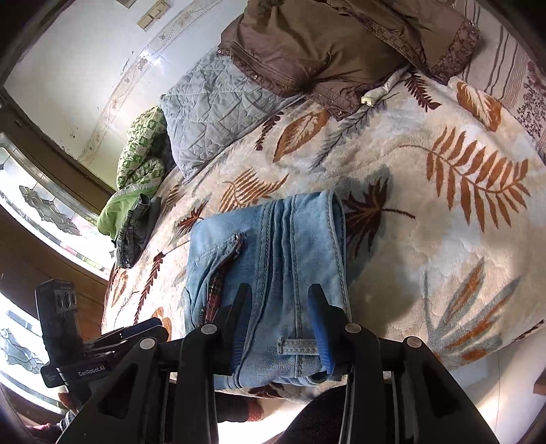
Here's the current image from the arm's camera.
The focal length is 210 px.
Can you estimate how far the green cloth at x=136, y=164 is from the spot at x=99, y=208? Roughly is fine.
about 67 centimetres
Guess how far the green cloth at x=136, y=164 is from the lens. Roughly is fine.
about 69 centimetres
What's the spatial distance between the spot at x=334, y=407 and the spot at x=197, y=170? Roughly is fine.
about 67 centimetres
Based on this photo, what's the distance between the spot at x=234, y=137 and the spot at x=202, y=238? Roughly is fine.
about 40 centimetres
